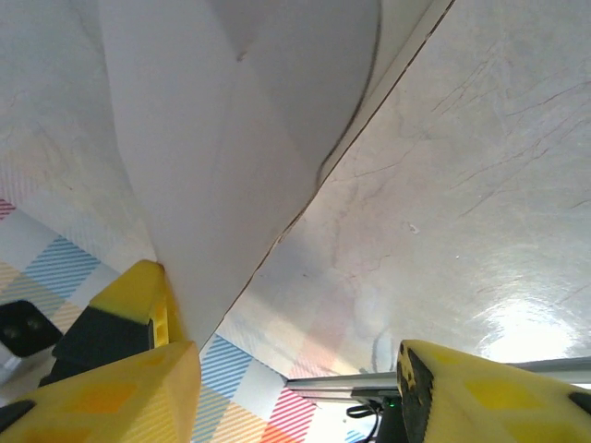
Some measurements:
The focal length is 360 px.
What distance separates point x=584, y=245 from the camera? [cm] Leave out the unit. 19
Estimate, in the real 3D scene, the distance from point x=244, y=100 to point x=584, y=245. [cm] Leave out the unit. 20
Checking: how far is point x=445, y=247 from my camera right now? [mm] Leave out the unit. 236
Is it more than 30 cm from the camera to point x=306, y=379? Yes
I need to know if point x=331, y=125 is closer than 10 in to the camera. Yes
